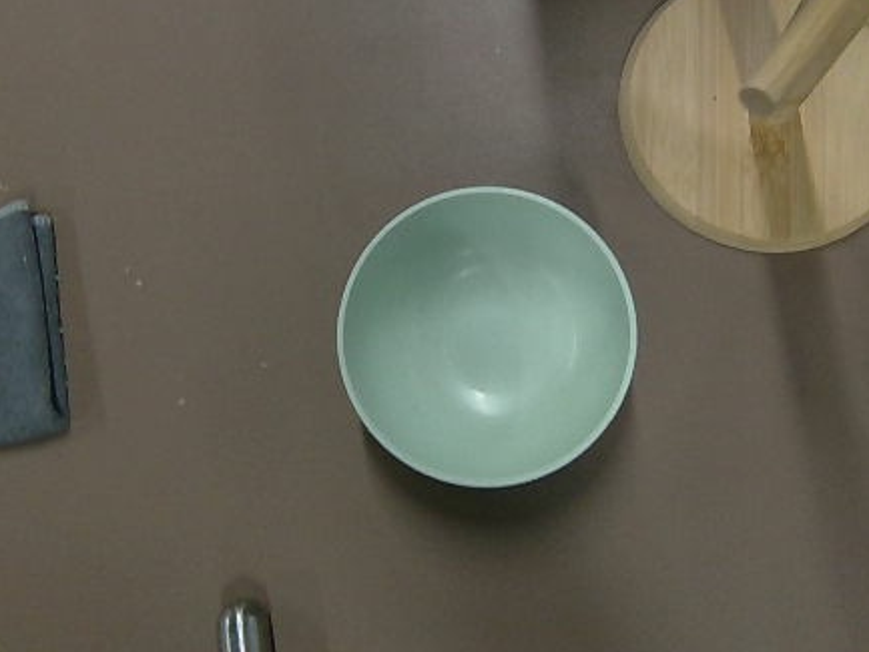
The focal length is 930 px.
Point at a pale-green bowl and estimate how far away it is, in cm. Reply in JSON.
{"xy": [486, 321], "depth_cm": 46.2}
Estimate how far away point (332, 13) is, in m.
0.508
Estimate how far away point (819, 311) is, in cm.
45.3
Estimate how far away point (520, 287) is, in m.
0.459
